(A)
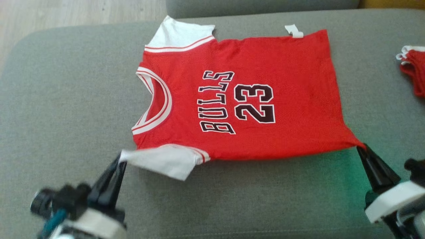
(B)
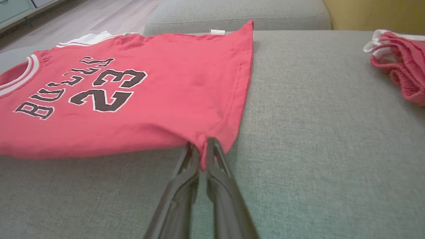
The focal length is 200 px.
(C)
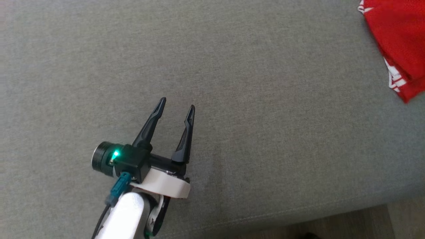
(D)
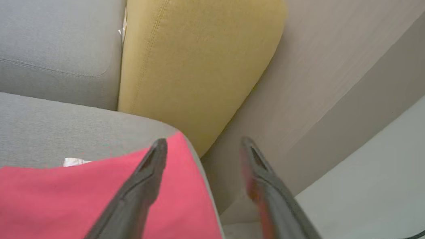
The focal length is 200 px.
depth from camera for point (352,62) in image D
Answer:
33.8 cm
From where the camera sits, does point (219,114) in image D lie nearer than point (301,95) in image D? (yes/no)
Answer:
no
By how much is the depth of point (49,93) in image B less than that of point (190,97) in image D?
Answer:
20.2 cm
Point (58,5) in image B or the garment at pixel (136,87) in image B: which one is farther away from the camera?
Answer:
point (58,5) in image B
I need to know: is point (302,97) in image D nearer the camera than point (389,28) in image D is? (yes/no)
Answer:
no
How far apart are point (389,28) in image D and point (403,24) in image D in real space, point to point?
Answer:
1.7 cm
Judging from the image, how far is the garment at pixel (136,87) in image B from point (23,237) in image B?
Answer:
18.4 cm
